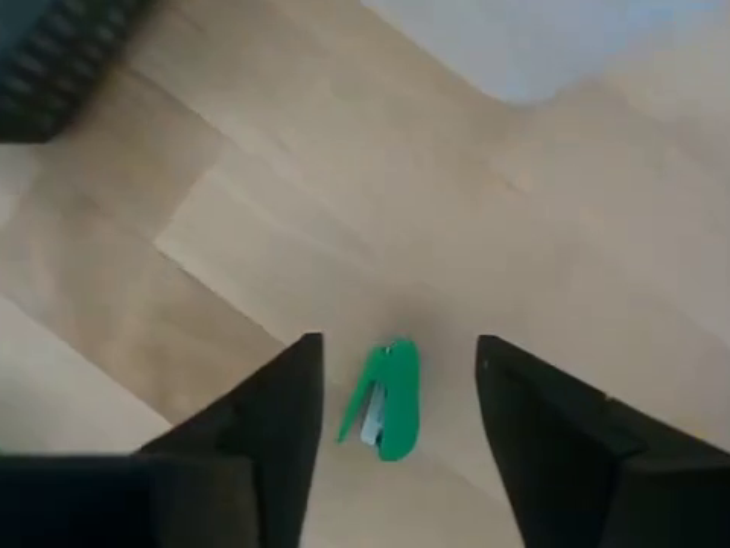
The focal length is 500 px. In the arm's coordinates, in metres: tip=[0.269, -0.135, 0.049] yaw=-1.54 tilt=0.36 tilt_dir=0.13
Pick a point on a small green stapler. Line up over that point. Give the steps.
Small green stapler: pixel (384, 399)
Where the gripper would land: (395, 324)
Offset right in the image ≈ -0.005 m
Offset up in the image ≈ -0.026 m
Image right, in the arm's axes = (cos(yaw), sin(yaw)) = (cos(-1.54), sin(-1.54)) = (0.031, -1.000)
Image up, in the arm's axes = (-sin(yaw), cos(yaw)) = (1.000, 0.031)
Move = offset right * image right + offset up * image up = -0.005 * (0.031, -1.000) + (-0.026) * (1.000, 0.031) = (-0.026, 0.004) m
Target = tip + move = (0.269, -0.135) + (-0.026, 0.004) = (0.243, -0.131) m
Distance to move = sqrt((-0.026)^2 + 0.004^2) = 0.026 m
Lined up before moving (within 0.02 m)? 0.026 >= 0.02, so no
